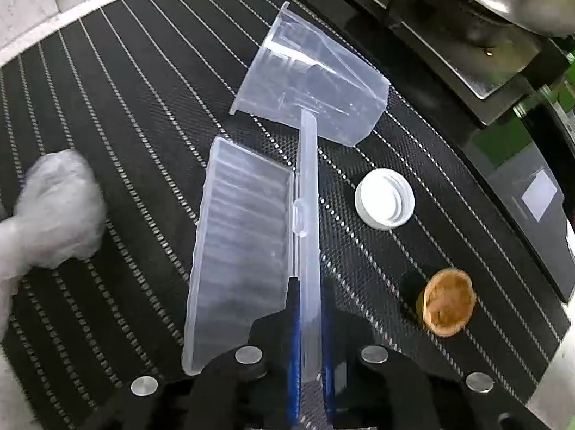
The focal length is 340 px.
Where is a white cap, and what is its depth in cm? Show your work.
Location: (383, 200)
Endpoints: (362, 178), (406, 222)
Span in pixels = sqrt((406 - 362)**2 + (222 - 178)**2) = 62 px
True span ~ 3.4 cm
Depth = focal length * true span / span in pixels = 340 * 3.4 / 62 = 18.6 cm
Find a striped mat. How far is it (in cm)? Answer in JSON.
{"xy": [132, 100], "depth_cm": 18.0}
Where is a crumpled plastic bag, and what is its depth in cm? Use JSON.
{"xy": [34, 214], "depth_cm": 11.3}
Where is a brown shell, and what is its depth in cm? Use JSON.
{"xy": [447, 302], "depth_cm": 16.3}
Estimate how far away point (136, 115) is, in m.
0.18
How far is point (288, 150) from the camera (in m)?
0.19
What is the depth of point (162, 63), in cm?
19.4
